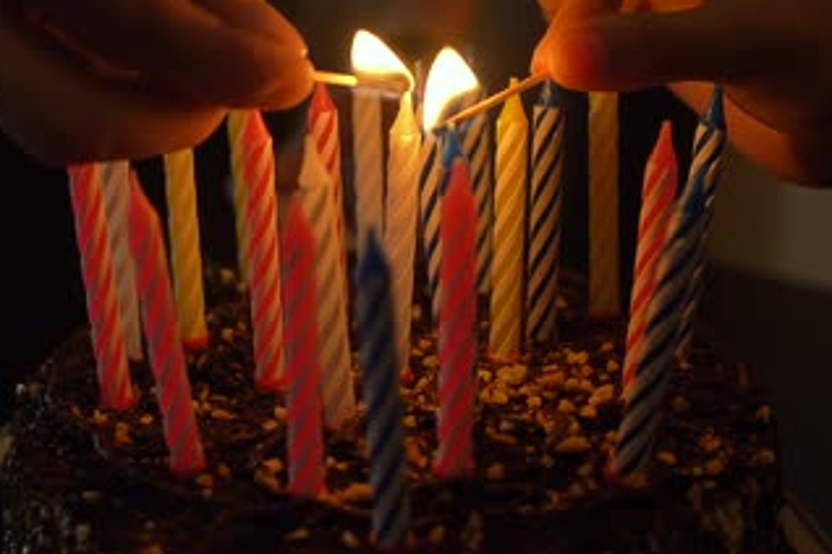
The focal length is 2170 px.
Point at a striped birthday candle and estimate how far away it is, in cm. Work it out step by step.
Position in the image: (456, 322)
Edge pixels: (451, 131), (456, 476)
Apparent size = √((456 − 451)² + (476 − 131)²) = 345 px
Actual size ≈ 5.6 cm
Distance = focal length × actual size ÷ apparent size = 2170 × 5.6 ÷ 345 = 35.2 cm
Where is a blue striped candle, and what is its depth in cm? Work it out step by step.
Position in the image: (383, 398)
Edge pixels: (370, 231), (393, 547)
Apparent size = √((393 − 370)² + (547 − 231)²) = 317 px
Actual size ≈ 4.8 cm
Distance = focal length × actual size ÷ apparent size = 2170 × 4.8 ÷ 317 = 32.9 cm
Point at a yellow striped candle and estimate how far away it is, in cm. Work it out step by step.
Position in the image: (328, 291)
Edge pixels: (312, 131), (341, 427)
Apparent size = √((341 − 312)² + (427 − 131)²) = 297 px
Actual size ≈ 5.0 cm
Distance = focal length × actual size ÷ apparent size = 2170 × 5.0 ÷ 297 = 36.5 cm
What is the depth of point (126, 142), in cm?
34.4
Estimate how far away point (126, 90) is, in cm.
34.5
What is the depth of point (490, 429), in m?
0.375
